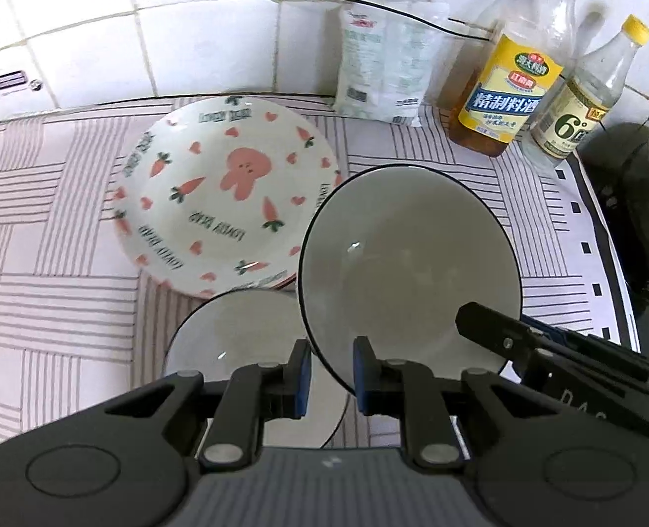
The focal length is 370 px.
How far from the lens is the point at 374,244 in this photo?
189 millimetres

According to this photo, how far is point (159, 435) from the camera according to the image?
0.203ft

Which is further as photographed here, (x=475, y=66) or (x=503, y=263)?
(x=475, y=66)

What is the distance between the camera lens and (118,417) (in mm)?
65

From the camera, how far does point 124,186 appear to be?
28.7cm

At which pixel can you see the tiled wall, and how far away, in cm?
(206, 45), 33.9 cm

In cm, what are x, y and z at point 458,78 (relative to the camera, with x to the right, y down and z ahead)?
(16.6, -23.0, 39.6)

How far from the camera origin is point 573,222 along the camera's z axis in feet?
1.319

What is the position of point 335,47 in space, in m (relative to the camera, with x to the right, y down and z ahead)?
(0.011, -0.239, 0.360)

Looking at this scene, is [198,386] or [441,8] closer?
[198,386]

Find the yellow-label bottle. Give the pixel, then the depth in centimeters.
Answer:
[512, 89], 31.7 centimeters

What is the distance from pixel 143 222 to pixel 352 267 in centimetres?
20.5

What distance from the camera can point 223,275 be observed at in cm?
29.1

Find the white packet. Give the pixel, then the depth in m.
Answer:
(384, 64), 0.328 m

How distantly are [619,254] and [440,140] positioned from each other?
1.088ft

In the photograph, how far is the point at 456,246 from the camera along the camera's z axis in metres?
0.191

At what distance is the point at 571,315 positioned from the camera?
35.1cm

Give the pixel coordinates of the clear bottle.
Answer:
(577, 114)

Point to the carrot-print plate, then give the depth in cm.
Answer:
[221, 188], 32.2 cm

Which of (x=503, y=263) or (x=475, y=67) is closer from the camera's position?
(x=503, y=263)

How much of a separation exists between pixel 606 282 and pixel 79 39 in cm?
70.3

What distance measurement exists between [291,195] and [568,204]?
1.183ft

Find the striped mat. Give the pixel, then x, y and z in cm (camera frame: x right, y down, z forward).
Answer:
(53,262), at (-27.6, -0.1, 30.2)
